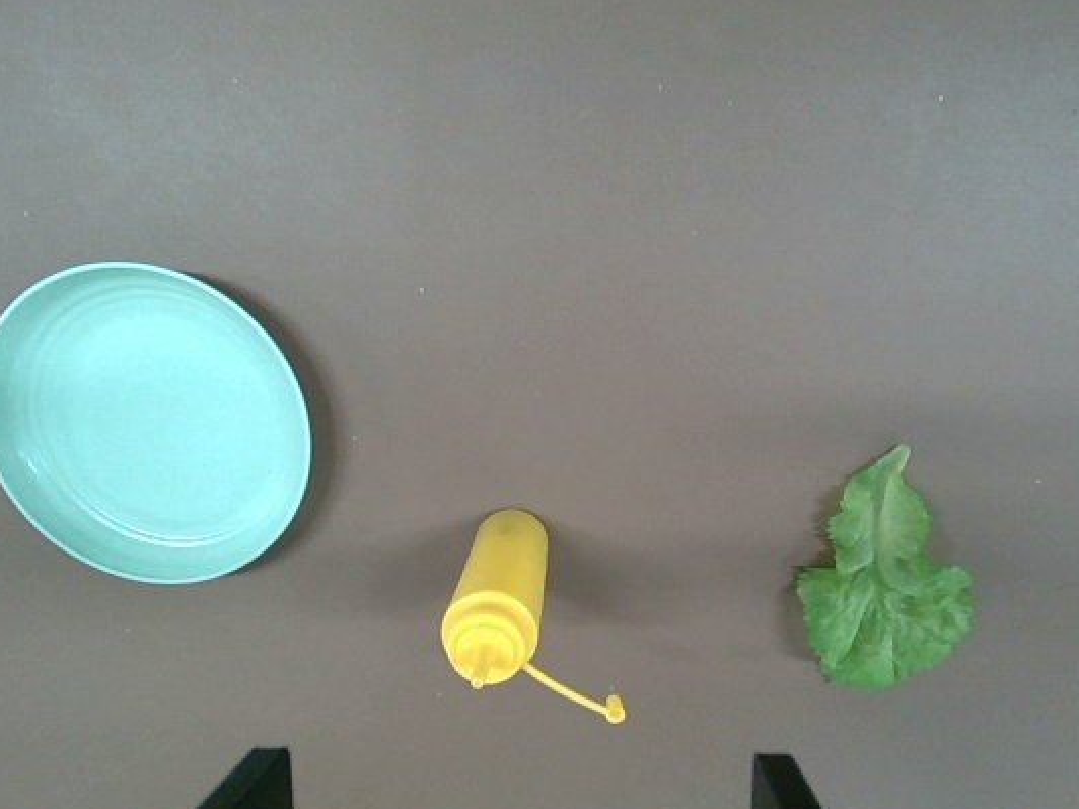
Please work out how wide the mint green plate is. Report lengths in millimetres.
=> 199 mm
Is the yellow squeeze bottle or is the leaf the farther one from the camera?
=> the leaf
